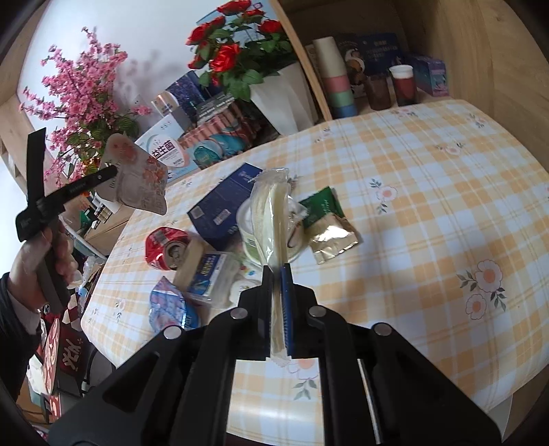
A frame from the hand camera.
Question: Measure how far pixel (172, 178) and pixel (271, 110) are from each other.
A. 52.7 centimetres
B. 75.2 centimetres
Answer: A

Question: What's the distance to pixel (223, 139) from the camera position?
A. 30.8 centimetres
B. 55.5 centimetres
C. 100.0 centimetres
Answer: B

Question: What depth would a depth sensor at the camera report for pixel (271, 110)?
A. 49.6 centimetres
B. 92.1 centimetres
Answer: A

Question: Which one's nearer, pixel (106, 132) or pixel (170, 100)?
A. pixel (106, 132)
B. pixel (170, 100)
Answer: B

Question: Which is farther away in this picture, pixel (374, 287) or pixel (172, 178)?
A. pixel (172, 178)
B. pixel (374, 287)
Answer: A

